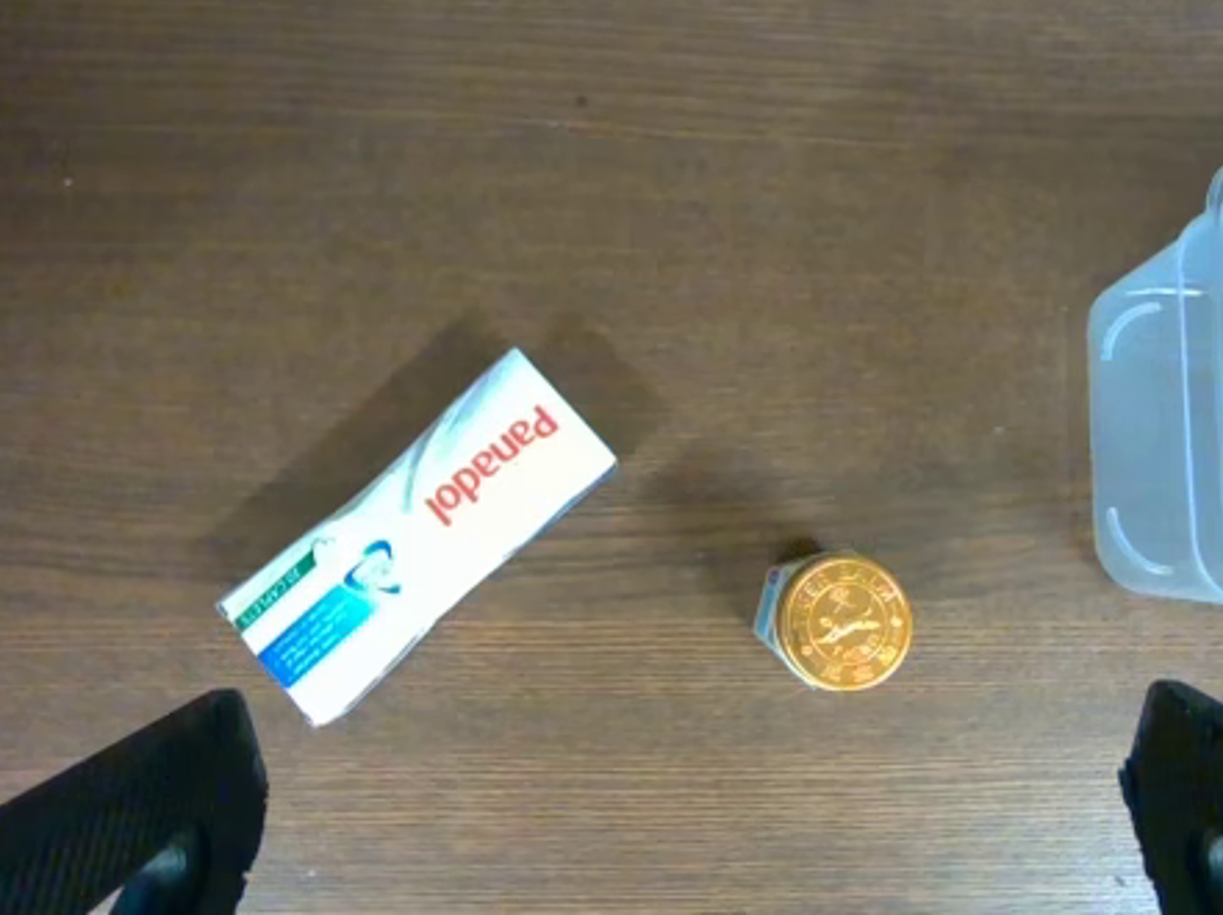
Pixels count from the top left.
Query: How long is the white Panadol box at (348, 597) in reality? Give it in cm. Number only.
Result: 11.9
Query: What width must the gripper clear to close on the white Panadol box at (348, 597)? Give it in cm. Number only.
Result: 4.4
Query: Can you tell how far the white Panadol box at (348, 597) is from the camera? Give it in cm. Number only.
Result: 27.1
